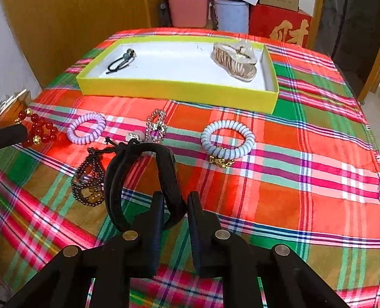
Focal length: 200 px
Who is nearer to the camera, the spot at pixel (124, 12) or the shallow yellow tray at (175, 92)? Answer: The shallow yellow tray at (175, 92) is nearer.
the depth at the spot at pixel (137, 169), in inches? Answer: Looks like 7.3 in.
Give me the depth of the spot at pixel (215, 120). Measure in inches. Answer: I'd say 8.7 in.
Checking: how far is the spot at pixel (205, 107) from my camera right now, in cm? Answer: The depth is 23.4 cm.
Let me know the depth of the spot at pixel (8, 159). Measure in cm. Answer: That's 19.5 cm.
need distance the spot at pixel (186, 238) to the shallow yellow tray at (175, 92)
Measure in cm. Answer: That's roughly 16.7 cm.
